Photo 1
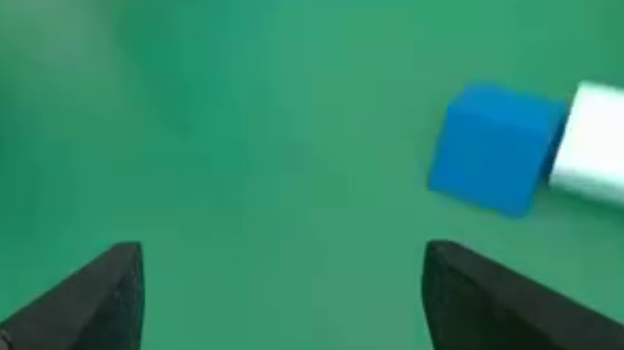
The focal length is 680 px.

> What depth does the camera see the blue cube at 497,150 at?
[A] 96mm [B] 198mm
B
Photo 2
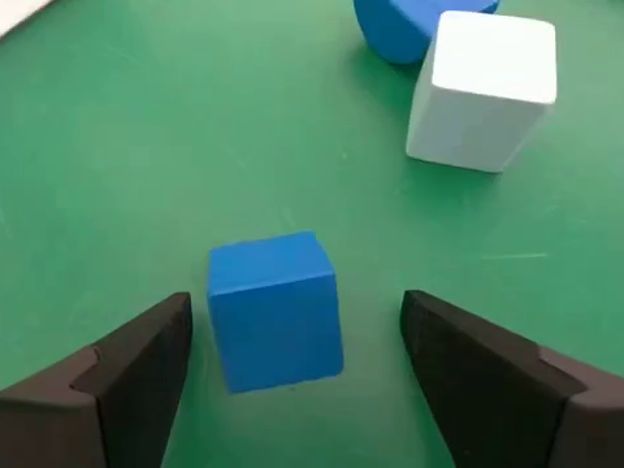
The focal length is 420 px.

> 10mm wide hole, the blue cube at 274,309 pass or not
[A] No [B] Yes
A
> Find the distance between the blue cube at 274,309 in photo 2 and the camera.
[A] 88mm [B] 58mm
A
